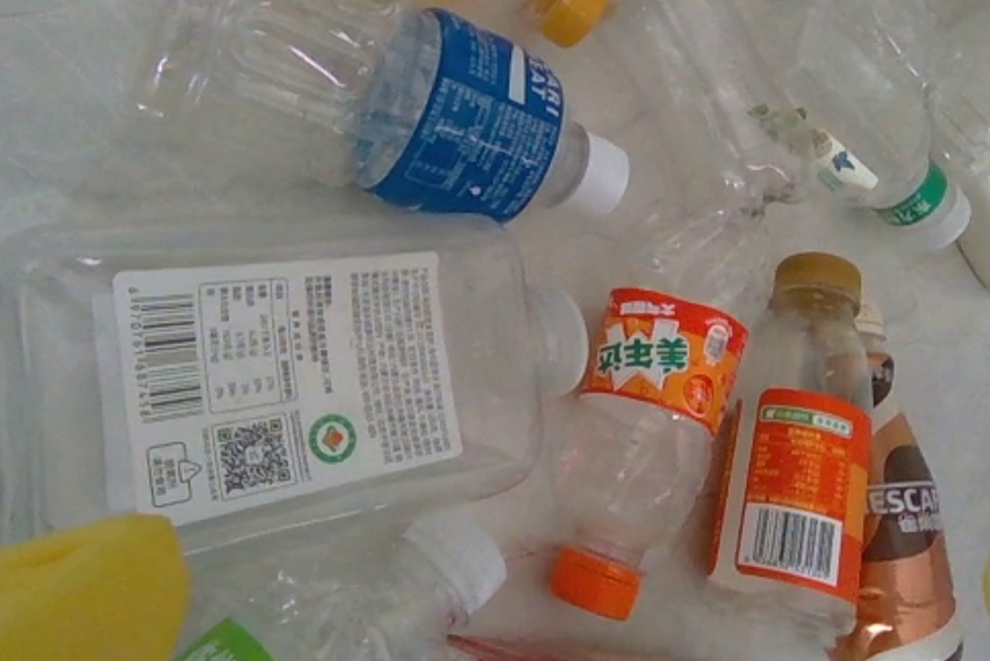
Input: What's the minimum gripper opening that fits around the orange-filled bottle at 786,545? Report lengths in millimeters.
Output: 53 millimeters
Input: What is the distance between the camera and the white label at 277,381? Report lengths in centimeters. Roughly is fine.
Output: 20 centimeters
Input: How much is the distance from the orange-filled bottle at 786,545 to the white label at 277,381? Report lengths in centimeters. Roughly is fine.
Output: 20 centimeters
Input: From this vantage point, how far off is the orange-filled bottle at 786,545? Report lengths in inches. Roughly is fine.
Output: 12 inches
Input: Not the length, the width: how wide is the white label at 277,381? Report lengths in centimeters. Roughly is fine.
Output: 6 centimeters
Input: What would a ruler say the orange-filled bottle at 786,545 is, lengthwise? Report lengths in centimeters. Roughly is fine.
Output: 15 centimeters
